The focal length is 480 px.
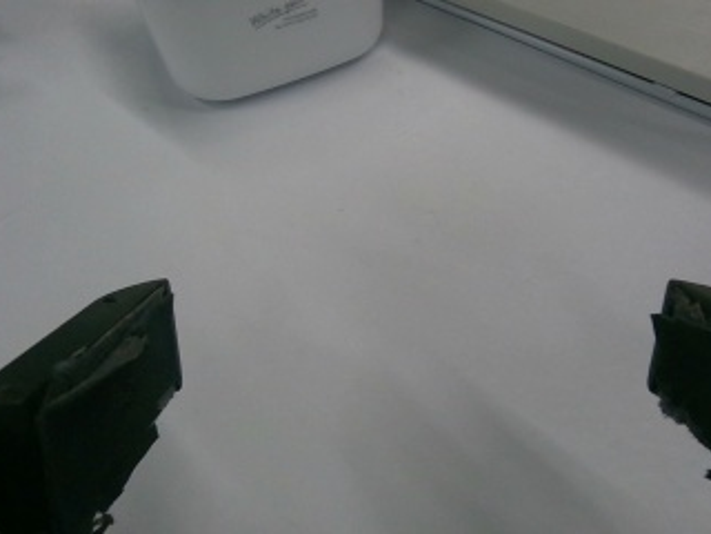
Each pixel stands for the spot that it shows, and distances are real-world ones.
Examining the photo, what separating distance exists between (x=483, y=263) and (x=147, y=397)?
0.388 ft

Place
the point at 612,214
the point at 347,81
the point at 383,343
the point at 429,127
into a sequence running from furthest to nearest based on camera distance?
the point at 347,81, the point at 429,127, the point at 612,214, the point at 383,343

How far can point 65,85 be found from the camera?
24.4 centimetres

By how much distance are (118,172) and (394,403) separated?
0.150 metres

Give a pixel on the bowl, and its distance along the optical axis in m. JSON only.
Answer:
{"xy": [261, 45], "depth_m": 0.204}

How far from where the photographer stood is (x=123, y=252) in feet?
0.586

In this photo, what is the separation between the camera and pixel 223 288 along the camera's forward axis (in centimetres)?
16.7

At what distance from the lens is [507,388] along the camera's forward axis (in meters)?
0.139

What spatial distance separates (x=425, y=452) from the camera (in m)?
0.130

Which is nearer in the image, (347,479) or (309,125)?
(347,479)

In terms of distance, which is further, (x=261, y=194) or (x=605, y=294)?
(x=261, y=194)

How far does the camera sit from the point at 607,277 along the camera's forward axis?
0.157 metres

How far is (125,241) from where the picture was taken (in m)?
0.181

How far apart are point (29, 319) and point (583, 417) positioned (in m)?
0.177

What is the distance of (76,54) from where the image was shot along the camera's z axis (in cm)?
26.1

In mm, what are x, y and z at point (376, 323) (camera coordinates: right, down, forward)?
(7, 18, 154)

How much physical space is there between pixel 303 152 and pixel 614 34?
14.8cm

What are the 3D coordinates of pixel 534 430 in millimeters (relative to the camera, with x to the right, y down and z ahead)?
(49, 45, 131)
